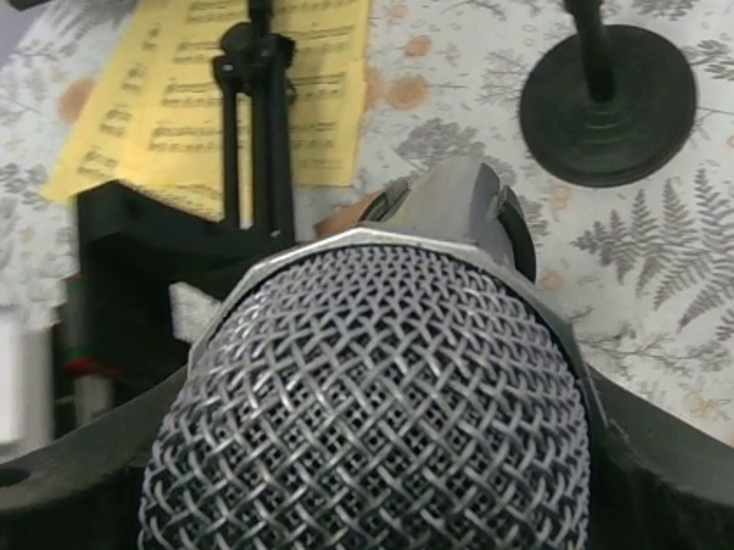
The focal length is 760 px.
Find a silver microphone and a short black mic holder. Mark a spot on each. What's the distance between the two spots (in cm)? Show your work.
Silver microphone: at (361, 512), depth ≈ 7.5 cm
Short black mic holder: at (610, 84), depth ≈ 46.1 cm
Gap in the image plane ≈ 18.3 cm
Depth gap = 46.1 - 7.5 = 38.6 cm
Total distance = √(gap in the image plane² + depth gap²) = √(18.3² + 38.6²) = 42.7 cm
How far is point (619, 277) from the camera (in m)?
0.456
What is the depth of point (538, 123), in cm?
49.4
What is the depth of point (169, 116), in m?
0.627
